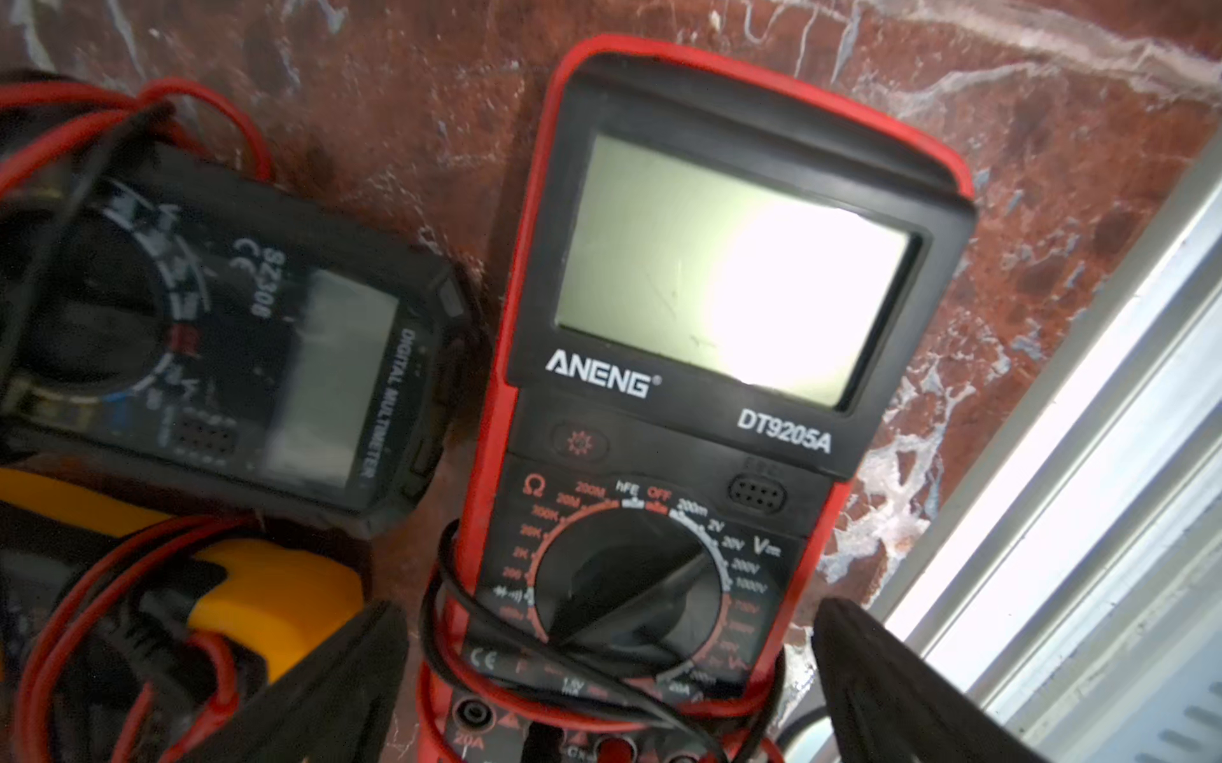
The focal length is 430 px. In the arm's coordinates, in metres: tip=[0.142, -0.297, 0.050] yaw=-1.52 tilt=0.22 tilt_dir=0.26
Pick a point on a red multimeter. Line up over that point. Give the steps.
Red multimeter: pixel (695, 397)
Where the gripper would land: (608, 611)
Gap right in the picture ~ 0.017 m
Gap up in the picture ~ 0.047 m
Picture right, in the arm's axes = (cos(yaw), sin(yaw)) = (cos(-1.52), sin(-1.52)) = (0.051, -0.999)
Picture up, in the arm's axes = (-sin(yaw), cos(yaw)) = (0.999, 0.051)
Move = gap right * picture right + gap up * picture up = 0.017 * (0.051, -0.999) + 0.047 * (0.999, 0.051) = (0.048, -0.015) m
Target = tip + move = (0.142, -0.297) + (0.048, -0.015) = (0.190, -0.312) m
Length of the move = sqrt(0.048**2 + (-0.015)**2) = 0.050 m
Already lined up (within 0.02 m)? 0.050 >= 0.02, so no
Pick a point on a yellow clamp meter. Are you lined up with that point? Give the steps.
Yellow clamp meter: pixel (265, 589)
Where the gripper would land: (608, 611)
Gap right in the picture ~ -0.090 m
Gap up in the picture ~ -0.004 m
Picture right, in the arm's axes = (cos(yaw), sin(yaw)) = (cos(-1.52), sin(-1.52)) = (0.051, -0.999)
Picture up, in the arm's axes = (-sin(yaw), cos(yaw)) = (0.999, 0.051)
Move = gap right * picture right + gap up * picture up = -0.090 * (0.051, -0.999) + (-0.004) * (0.999, 0.051) = (-0.009, 0.090) m
Target = tip + move = (0.142, -0.297) + (-0.009, 0.090) = (0.133, -0.207) m
Length of the move = sqrt((-0.009)**2 + 0.090**2) = 0.090 m
Lined up (within 0.02 m)? 0.090 >= 0.02, so no
